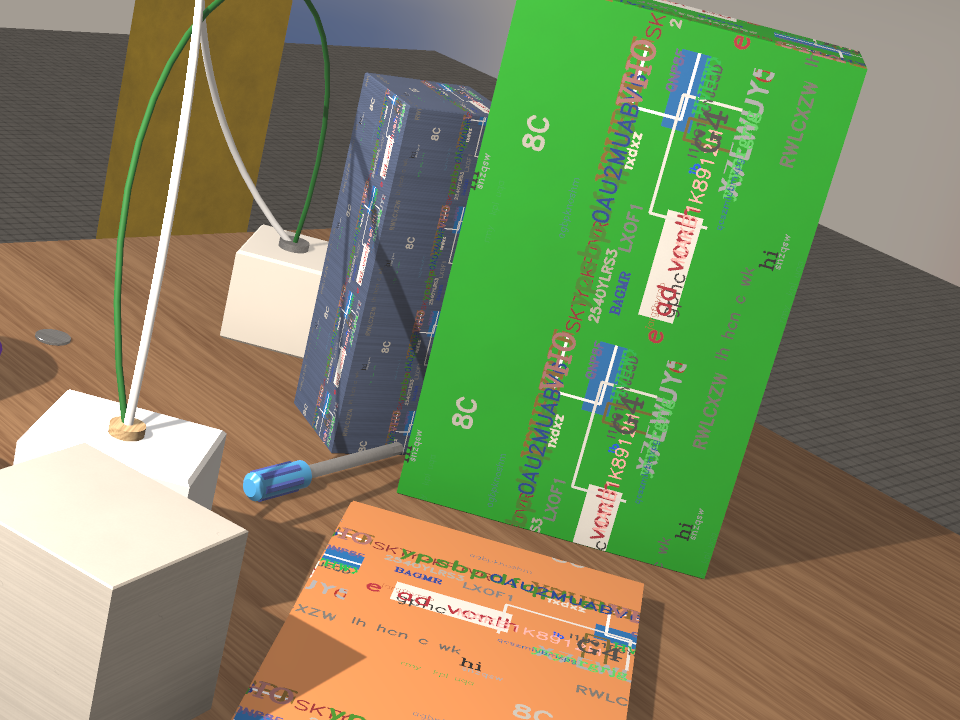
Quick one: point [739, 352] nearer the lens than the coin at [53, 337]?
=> Yes
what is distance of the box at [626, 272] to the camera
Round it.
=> Approximately 95 cm
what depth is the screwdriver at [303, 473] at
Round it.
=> Approximately 97 cm
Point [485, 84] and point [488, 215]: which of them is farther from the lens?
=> Point [485, 84]
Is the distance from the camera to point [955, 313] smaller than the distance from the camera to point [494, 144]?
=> No
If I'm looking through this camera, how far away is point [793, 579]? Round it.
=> Approximately 103 cm
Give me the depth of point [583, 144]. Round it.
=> Approximately 93 cm
